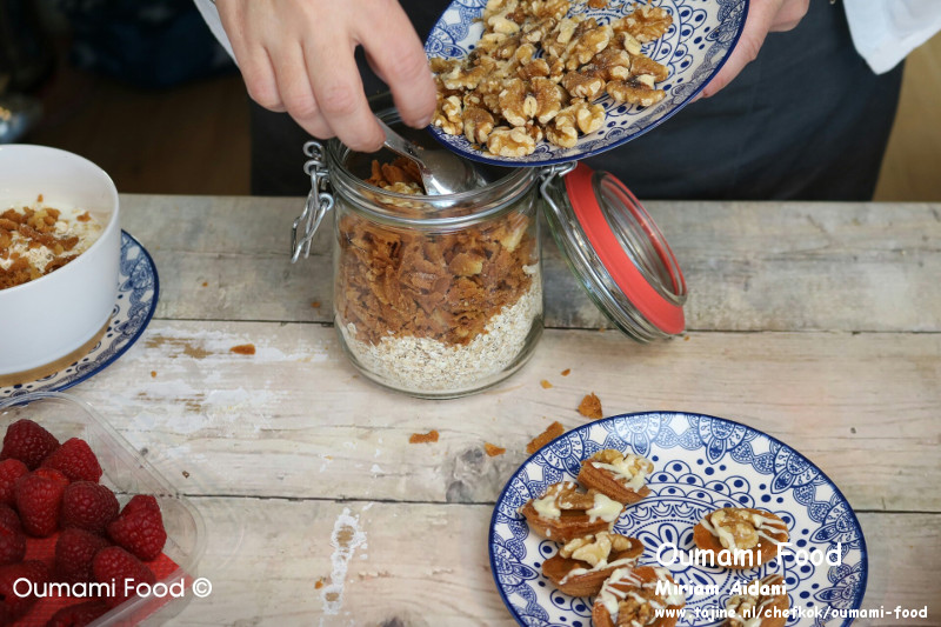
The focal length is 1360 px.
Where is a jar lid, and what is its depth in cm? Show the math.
Pixel: (618, 253)
Opposite edges: (566, 175), (669, 335)
Size in the image = sqrt((669 - 566)^2 + (335 - 175)^2) = 190 px
True size: about 9.8 cm
Distance from the camera = focal length * true size / size in the image = 1360 * 9.8 / 190 = 70.1 cm
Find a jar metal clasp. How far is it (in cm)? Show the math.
Pixel: (312, 202)
Opposite edges: (295, 261), (321, 144)
Size in the image = sqrt((321 - 295)^2 + (261 - 144)^2) = 120 px
True size: about 6.2 cm
Distance from the camera = focal length * true size / size in the image = 1360 * 6.2 / 120 = 70.3 cm
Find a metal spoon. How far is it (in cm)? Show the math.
Pixel: (434, 165)
Opposite edges: (376, 119), (479, 186)
Size in the image = sqrt((479 - 376)^2 + (186 - 119)^2) = 123 px
True size: about 6.1 cm
Distance from the camera = focal length * true size / size in the image = 1360 * 6.1 / 123 = 67.4 cm
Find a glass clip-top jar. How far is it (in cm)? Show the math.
Pixel: (475, 266)
Opposite edges: (292, 259), (680, 273)
Size in the image = sqrt((680 - 292)^2 + (273 - 259)^2) = 388 px
True size: about 19.7 cm
Distance from the camera = focal length * true size / size in the image = 1360 * 19.7 / 388 = 69.1 cm
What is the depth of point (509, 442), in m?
0.703
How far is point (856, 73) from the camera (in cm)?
88.1
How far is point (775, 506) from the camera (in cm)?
65.3
